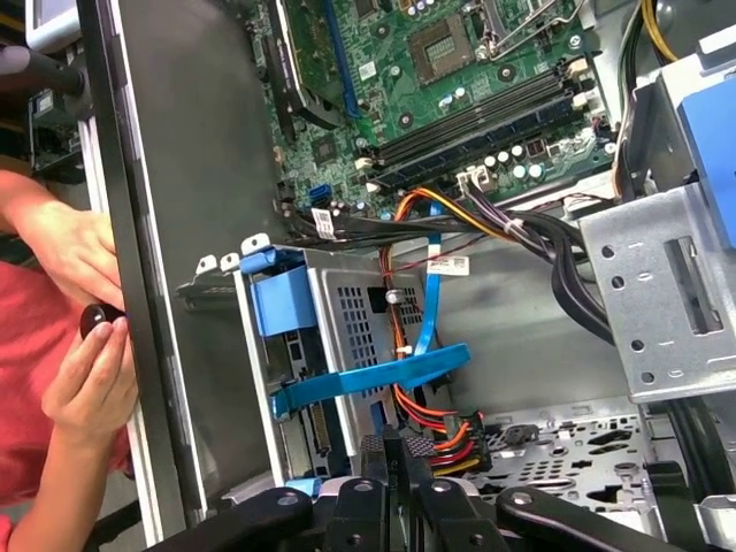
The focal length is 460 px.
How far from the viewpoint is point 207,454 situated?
0.792ft

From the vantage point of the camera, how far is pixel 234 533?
0.093 metres

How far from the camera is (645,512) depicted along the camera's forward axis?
13.6 centimetres

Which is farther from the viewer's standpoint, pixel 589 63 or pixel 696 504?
pixel 589 63

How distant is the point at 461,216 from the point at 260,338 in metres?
0.131

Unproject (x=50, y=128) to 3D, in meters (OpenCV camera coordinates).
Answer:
(-1.377, -0.673, 1.962)

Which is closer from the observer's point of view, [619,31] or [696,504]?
[696,504]

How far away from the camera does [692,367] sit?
13.4cm

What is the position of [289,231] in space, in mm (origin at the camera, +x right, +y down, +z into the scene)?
(-64, -42, 378)

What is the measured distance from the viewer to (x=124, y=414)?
0.489m

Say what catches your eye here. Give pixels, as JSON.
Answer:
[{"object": "flat blue cable", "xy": [380, 373]}]

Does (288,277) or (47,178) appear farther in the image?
(47,178)

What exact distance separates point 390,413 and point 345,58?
276mm

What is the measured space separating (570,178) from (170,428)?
10.79 inches

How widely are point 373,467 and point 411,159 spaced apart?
251 mm

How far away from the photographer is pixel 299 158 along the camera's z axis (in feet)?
1.257

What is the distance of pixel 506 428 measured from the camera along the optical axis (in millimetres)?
308

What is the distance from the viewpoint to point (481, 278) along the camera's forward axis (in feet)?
1.077
